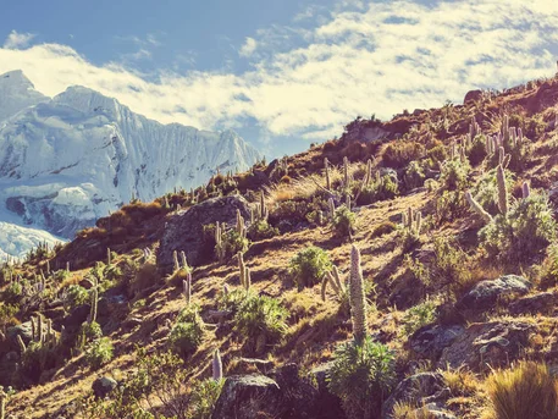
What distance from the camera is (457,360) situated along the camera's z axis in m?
6.74

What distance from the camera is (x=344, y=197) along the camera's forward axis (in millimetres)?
21895

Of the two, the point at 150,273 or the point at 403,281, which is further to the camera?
the point at 150,273

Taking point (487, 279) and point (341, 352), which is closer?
point (341, 352)

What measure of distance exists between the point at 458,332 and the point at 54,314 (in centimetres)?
1676

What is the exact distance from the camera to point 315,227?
19787 mm

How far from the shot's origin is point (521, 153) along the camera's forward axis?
54.4 feet

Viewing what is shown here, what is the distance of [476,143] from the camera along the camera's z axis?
20819 millimetres

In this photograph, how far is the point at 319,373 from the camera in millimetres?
7443

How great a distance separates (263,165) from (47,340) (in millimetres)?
23283

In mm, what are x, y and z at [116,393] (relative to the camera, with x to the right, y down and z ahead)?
(-2663, 3024, 7968)

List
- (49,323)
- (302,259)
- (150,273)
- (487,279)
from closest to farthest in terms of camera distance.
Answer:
(487,279)
(302,259)
(49,323)
(150,273)

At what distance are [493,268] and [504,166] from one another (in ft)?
26.8

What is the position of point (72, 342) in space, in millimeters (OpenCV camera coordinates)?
(-6800, 4388, 15939)

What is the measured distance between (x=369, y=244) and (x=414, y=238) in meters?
2.13

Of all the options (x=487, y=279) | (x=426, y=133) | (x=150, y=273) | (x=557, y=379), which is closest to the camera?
(x=557, y=379)

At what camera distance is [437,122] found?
3289 cm

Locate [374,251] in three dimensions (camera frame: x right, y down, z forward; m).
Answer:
(2.67, 1.17, 14.05)

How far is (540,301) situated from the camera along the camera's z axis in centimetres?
727

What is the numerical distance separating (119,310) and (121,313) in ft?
1.43

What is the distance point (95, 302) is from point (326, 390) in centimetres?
1211

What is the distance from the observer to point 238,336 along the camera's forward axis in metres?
11.3

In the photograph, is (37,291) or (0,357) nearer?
(0,357)
